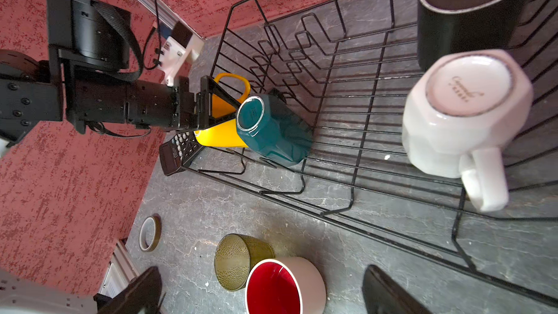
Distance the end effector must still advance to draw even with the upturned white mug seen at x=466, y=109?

0.083 m

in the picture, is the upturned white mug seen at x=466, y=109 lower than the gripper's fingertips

no

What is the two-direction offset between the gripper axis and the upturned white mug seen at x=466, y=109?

right by 0.149 m, up by 0.052 m

